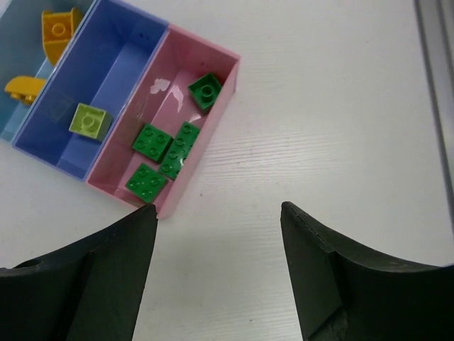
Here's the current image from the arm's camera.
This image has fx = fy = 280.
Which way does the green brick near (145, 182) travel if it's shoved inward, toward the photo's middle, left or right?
right

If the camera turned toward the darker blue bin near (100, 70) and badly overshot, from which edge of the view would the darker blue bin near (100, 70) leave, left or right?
right

